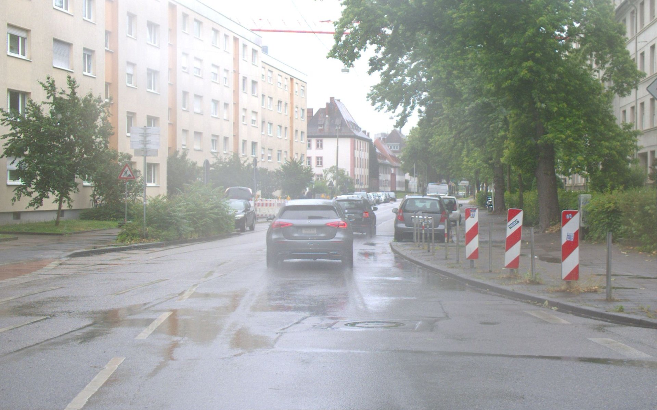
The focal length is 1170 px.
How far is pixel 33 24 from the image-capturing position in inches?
2024

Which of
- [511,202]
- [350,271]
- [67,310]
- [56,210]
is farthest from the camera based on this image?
[56,210]

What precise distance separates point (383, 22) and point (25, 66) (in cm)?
1803

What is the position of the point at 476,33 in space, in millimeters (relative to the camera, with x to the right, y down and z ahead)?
(5218, -5805, 40849)

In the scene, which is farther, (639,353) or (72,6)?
(72,6)

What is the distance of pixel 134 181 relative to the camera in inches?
2299

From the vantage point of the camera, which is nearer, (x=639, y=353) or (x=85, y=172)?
(x=639, y=353)

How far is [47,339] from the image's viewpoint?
12.2 m

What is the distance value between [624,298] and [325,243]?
8.54 m

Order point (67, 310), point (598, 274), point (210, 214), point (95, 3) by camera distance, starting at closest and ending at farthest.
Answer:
1. point (67, 310)
2. point (598, 274)
3. point (210, 214)
4. point (95, 3)

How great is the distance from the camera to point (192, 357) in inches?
413

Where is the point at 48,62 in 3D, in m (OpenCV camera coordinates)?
(-12.60, -6.24, 53.21)

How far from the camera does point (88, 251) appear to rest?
3309cm

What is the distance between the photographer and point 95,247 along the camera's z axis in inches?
1320

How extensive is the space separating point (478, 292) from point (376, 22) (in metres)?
21.6

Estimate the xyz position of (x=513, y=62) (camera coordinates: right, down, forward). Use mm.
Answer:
(6294, -4621, 39384)

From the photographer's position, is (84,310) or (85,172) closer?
(84,310)

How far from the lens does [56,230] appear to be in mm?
45328

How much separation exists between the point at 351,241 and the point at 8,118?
2980 centimetres

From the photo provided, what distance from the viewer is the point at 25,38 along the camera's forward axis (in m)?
52.1

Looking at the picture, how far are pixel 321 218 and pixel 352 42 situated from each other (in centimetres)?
2228

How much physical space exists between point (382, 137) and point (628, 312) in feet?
31.9

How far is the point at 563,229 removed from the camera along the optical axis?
1677 centimetres
